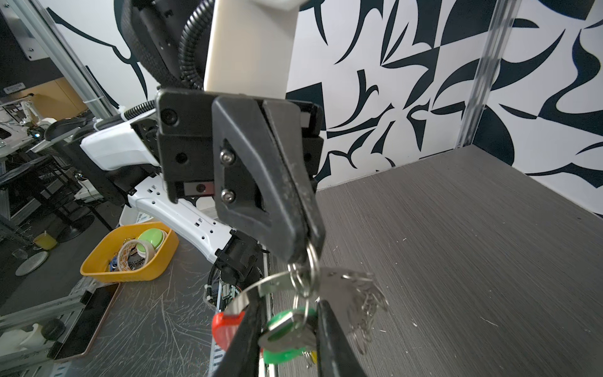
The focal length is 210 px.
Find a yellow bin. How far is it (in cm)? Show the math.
Location: (95, 264)
Opposite edges: (89, 254), (175, 249)
Size in the image = sqrt((175 - 89)**2 + (254 - 249)**2) = 86 px
Physical size ~ 25.4 cm
Depth = focal length * physical size / size in the image = 210 * 25.4 / 86 = 62.0 cm
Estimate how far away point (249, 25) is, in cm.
10.4
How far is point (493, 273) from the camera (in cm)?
41.0
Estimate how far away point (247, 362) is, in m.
0.068
